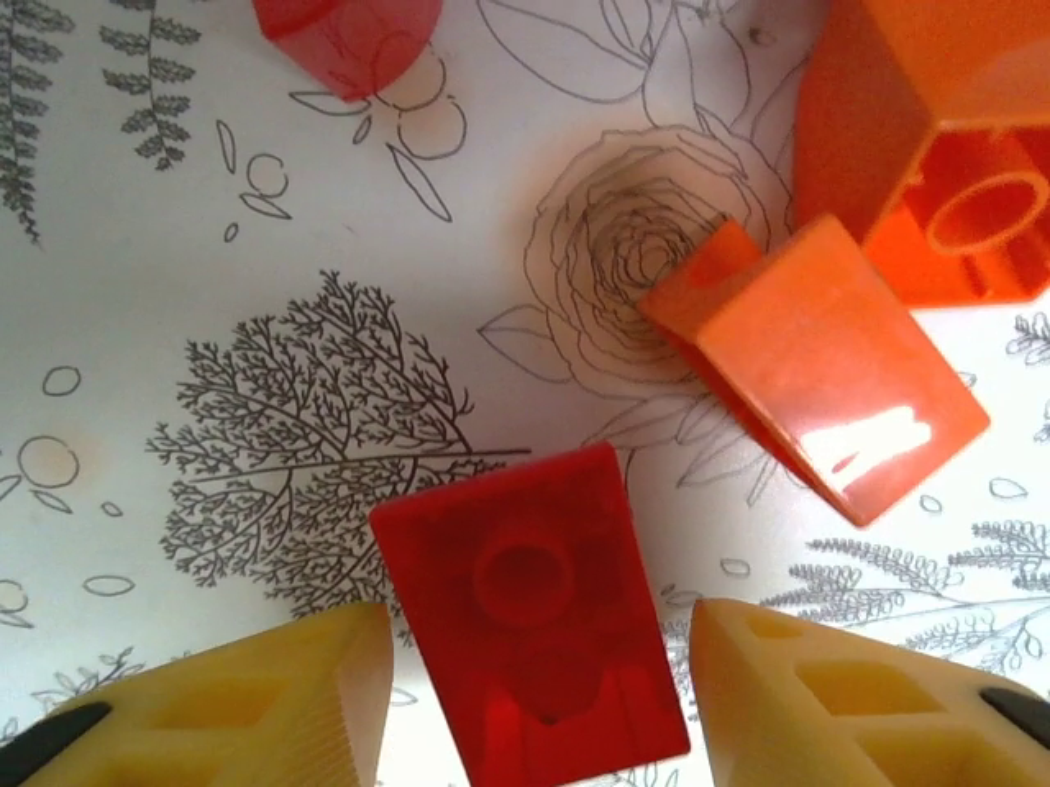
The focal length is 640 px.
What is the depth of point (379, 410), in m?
0.100
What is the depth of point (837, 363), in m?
0.069
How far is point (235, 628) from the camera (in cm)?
10.8
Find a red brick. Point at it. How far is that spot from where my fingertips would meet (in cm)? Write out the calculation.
Where the fingertips would meet: at (542, 628), depth ~ 9.4 cm
Red brick: at (522, 599), depth ~ 8.2 cm
Forward = object depth - fingertip depth = 8.2 - 9.4 = -1.2 cm
Right of the fingertips ~ -0.3 cm
Down from the fingertips ~ -0.8 cm
Total distance = sqrt(forward**2 + right**2 + down**2) = sqrt((-1.2)**2 + (-0.3)**2 + (-0.8)**2) = 1.5 cm
